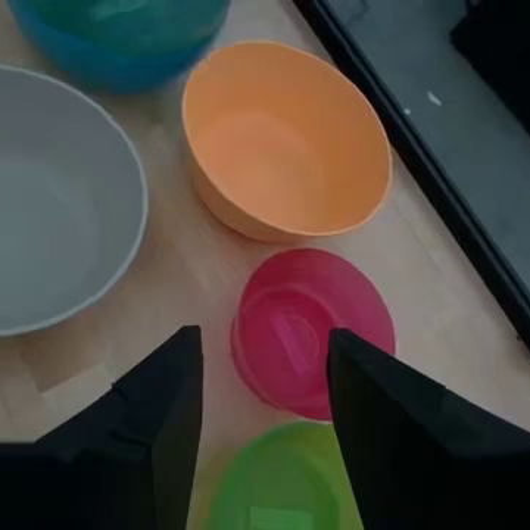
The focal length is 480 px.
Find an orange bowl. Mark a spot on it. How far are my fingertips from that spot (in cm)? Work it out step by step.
Where the fingertips would meet: pixel (261, 349), depth ≈ 10.9 cm
Orange bowl: pixel (287, 139), depth ≈ 42.8 cm
Forward = object depth − fingertip depth = 42.8 − 10.9 = 31.9 cm
Right of the fingertips ≈ 5.5 cm
Down from the fingertips ≈ -13.3 cm
Straight-line distance = √(forward² + right² + down²) = √(31.9² + 5.5² + (-13.3)²) = 35.0 cm
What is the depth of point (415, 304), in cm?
41.2
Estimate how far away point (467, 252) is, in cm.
45.2
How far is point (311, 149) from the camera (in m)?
0.42
